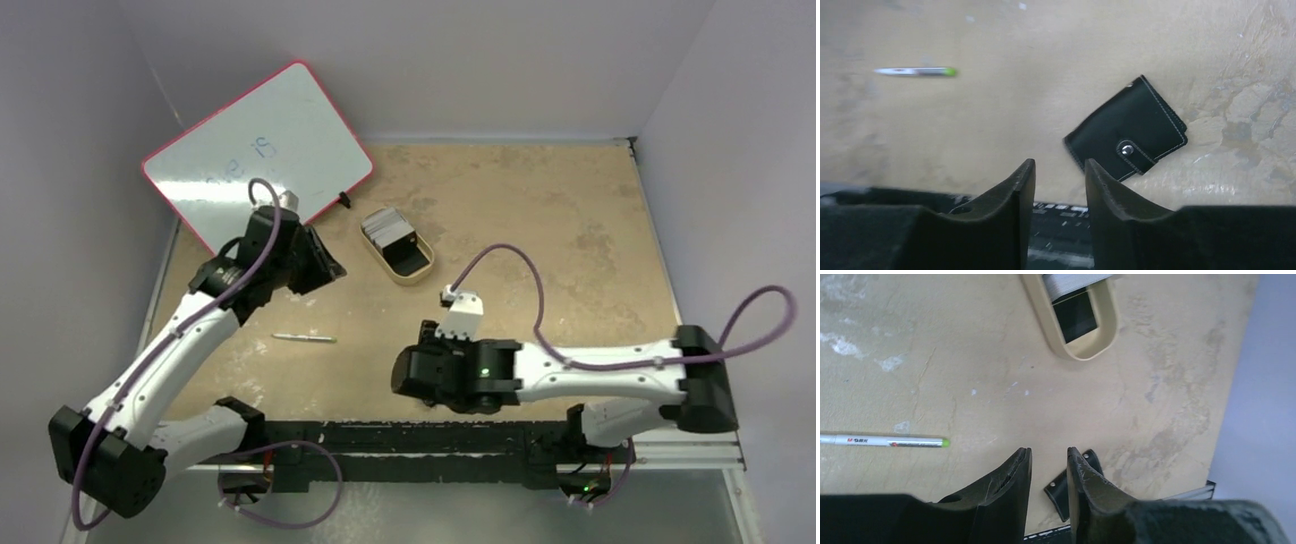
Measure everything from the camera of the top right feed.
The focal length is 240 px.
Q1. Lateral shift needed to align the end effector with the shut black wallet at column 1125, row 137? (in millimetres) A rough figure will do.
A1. 64 mm to the right

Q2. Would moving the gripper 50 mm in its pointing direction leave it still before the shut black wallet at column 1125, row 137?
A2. yes

